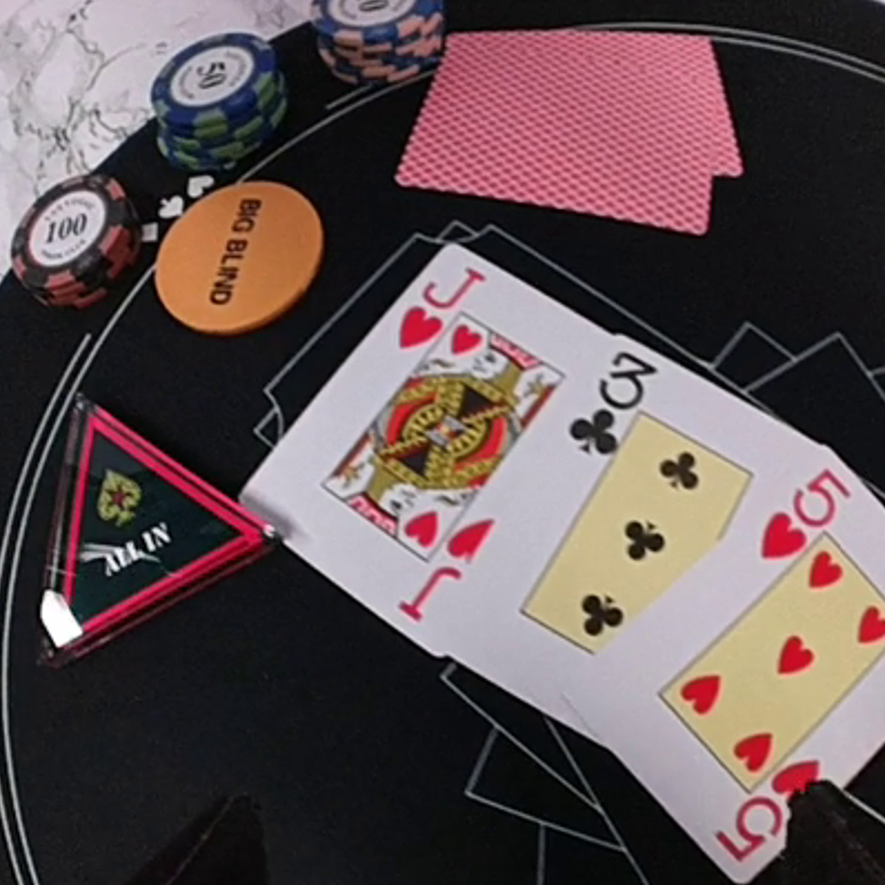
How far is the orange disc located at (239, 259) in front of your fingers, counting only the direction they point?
Roughly 13.6 cm ahead of the tips.

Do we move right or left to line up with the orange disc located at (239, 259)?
Left, I think.

